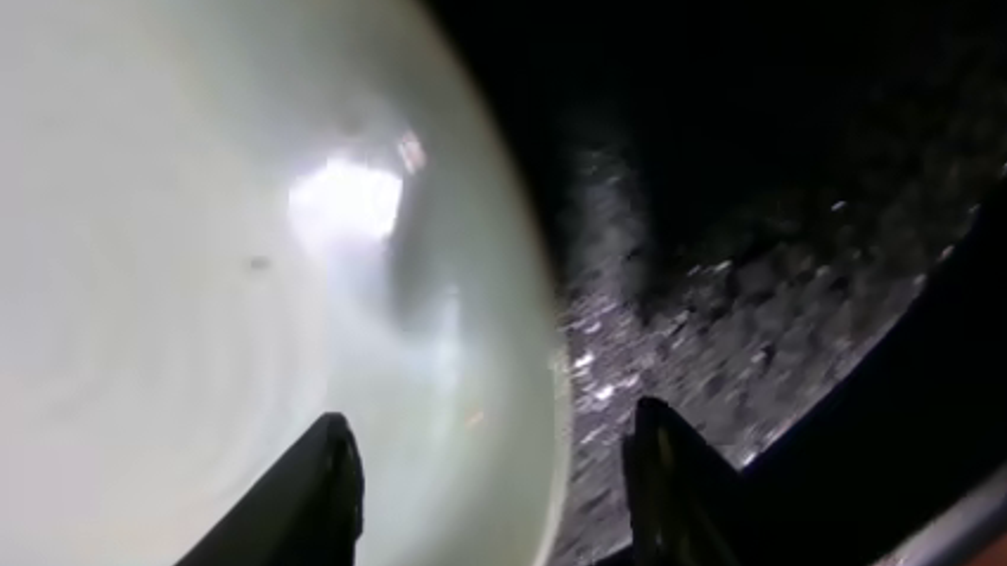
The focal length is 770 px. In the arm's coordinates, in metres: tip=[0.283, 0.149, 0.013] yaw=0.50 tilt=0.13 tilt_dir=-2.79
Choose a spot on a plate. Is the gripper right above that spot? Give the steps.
Plate: pixel (164, 238)
Spot straight below the gripper: (492, 350)
Error right in the image ~ -0.050 m
Error up in the image ~ 0.016 m
Image right, in the arm's axes = (cos(yaw), sin(yaw)) = (cos(0.50), sin(0.50)) = (0.878, 0.479)
Image up, in the arm's axes = (-sin(yaw), cos(yaw)) = (-0.479, 0.878)
Move = error right * image right + error up * image up = -0.050 * (0.878, 0.479) + 0.016 * (-0.479, 0.878) = (-0.052, -0.010) m
Goal = tip + move = (0.283, 0.149) + (-0.052, -0.010) = (0.231, 0.139) m
Length of the move = sqrt((-0.052)**2 + (-0.010)**2) = 0.053 m
Lined up (within 0.02 m)? 0.053 >= 0.02, so no
